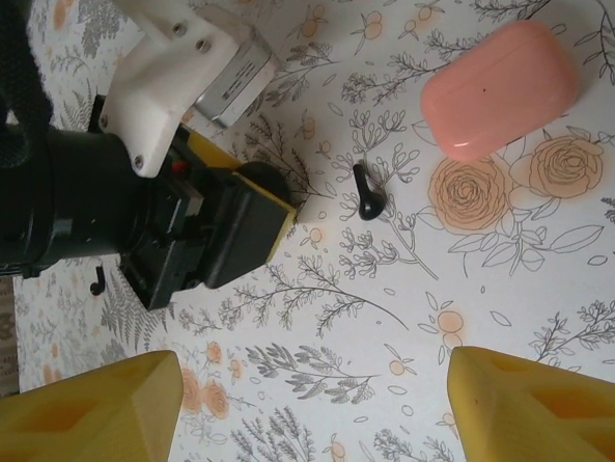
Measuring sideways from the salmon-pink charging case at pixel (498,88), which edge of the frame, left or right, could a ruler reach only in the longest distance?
left
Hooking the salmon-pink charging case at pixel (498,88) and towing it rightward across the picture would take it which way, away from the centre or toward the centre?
away from the centre
